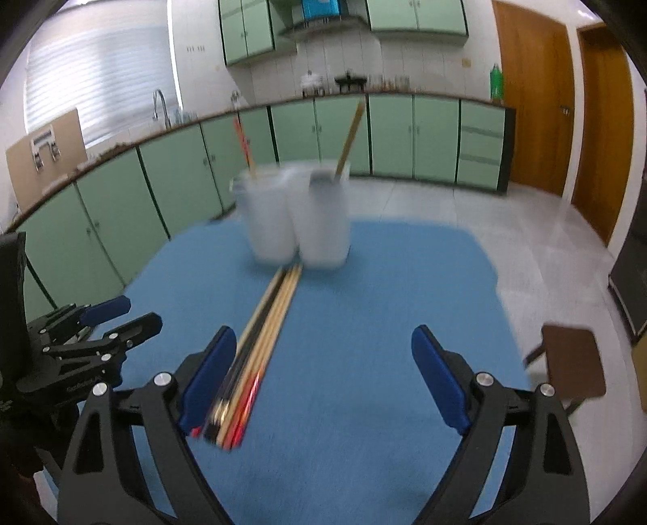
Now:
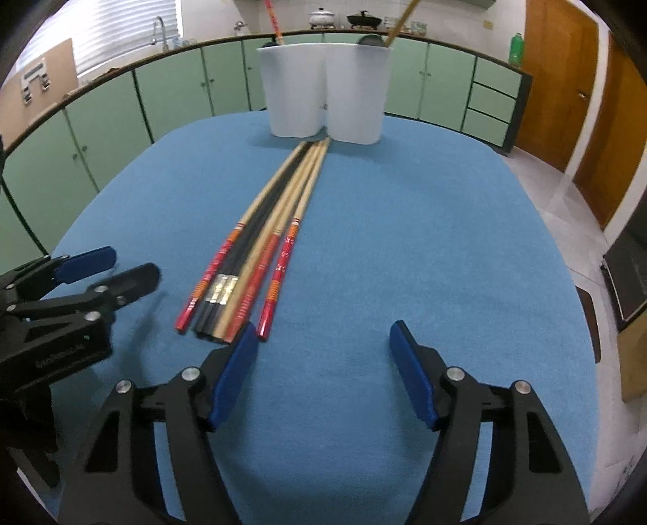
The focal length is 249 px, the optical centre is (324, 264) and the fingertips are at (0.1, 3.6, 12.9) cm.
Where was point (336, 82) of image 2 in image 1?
[299, 217]
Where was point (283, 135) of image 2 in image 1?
[263, 260]
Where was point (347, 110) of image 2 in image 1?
[312, 239]
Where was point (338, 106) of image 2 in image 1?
[304, 236]
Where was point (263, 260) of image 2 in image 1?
[245, 393]
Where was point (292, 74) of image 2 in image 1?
[263, 211]
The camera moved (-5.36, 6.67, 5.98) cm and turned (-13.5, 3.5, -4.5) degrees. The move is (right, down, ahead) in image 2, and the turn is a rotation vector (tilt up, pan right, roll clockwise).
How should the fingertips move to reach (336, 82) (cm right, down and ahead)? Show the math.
In image 1: (299, 217)
Lens distortion: too large to triangulate
Estimated depth ≈ 21.3 cm
Right of the camera ≈ 1.3 cm
Down from the camera ≈ -19.3 cm
From the fingertips = (right, down, depth) - fingertips = (1.3, -19.3, 21.3) - (0.1, 3.6, 12.9) = (1.2, -22.9, 8.4) cm
Is that point where the fingertips would close? no
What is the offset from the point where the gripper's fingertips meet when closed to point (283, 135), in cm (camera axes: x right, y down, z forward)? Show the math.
In image 1: (263, 260)
Lens distortion: too large to triangulate
Estimated depth ≈ 27.8 cm
Right of the camera ≈ -5.1 cm
Down from the camera ≈ -16.1 cm
From the fingertips = (right, down, depth) - fingertips = (-5.1, -16.1, 27.8) - (0.1, 3.6, 12.9) = (-5.2, -19.7, 14.9) cm
Is that point where the fingertips would close? no
